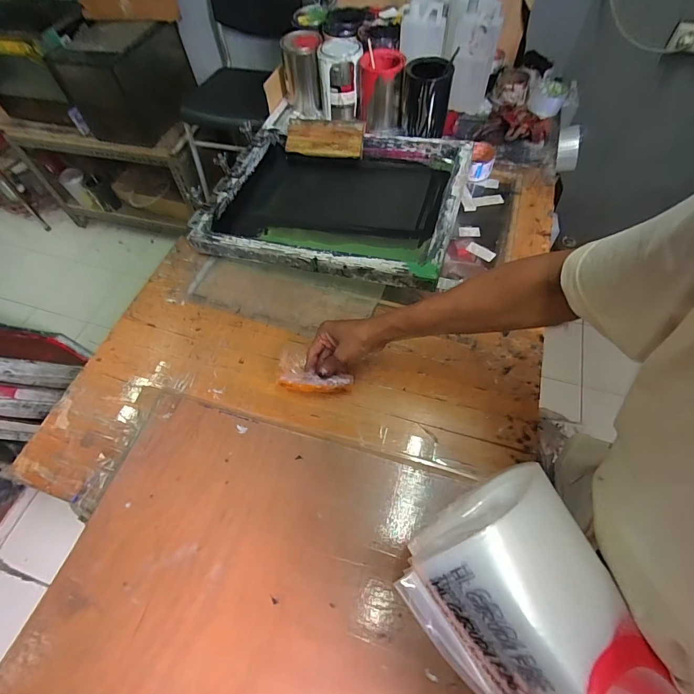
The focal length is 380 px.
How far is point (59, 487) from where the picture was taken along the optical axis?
0.547m

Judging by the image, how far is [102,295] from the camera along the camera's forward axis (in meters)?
1.634

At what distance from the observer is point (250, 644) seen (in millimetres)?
436

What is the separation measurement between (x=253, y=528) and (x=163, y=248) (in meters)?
1.650

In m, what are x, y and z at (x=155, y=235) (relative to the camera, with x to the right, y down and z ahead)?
(-0.903, -0.523, 1.767)

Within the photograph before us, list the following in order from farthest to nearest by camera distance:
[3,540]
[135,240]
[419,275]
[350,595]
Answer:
[135,240]
[3,540]
[419,275]
[350,595]

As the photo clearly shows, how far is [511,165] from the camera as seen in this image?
0.858 metres

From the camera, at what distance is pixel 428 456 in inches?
21.52

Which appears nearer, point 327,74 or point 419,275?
point 419,275

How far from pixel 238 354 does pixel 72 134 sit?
1.356m

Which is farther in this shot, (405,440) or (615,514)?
(405,440)

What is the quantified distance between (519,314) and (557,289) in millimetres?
47

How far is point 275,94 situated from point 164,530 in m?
1.019

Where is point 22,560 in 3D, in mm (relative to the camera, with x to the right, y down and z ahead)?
(-980, 645, 1135)

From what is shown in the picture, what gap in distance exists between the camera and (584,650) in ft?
0.886

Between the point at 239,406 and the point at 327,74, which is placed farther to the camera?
the point at 327,74

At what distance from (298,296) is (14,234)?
1884mm

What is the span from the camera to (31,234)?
1784 mm

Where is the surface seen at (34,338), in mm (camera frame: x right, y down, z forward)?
(-1163, -30, 1398)

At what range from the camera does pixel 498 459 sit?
0.539 m

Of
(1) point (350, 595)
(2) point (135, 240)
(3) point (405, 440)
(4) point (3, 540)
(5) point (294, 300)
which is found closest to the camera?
(1) point (350, 595)

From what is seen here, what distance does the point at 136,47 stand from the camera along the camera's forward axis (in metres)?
1.278

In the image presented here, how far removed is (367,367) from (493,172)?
0.563m
